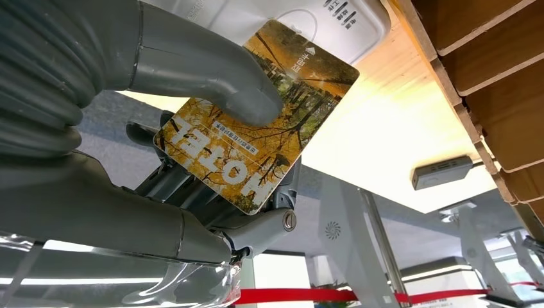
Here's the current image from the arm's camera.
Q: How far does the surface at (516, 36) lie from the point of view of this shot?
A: 11 centimeters
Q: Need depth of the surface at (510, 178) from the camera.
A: 15 centimeters
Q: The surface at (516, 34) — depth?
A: 11 centimeters
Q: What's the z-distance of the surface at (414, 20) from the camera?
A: 10 centimeters
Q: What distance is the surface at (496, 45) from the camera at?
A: 12 centimeters
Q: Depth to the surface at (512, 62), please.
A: 11 centimeters
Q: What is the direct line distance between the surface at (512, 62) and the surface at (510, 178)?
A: 7 centimeters
